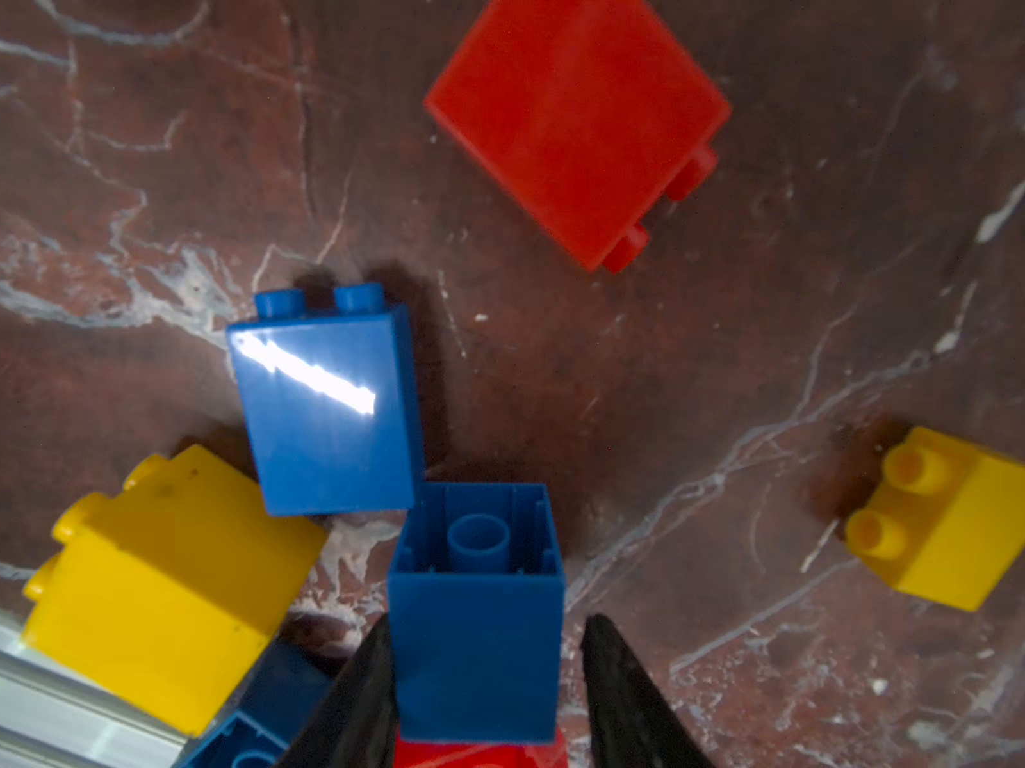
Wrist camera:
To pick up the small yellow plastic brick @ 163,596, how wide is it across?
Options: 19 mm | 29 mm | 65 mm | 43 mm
43 mm
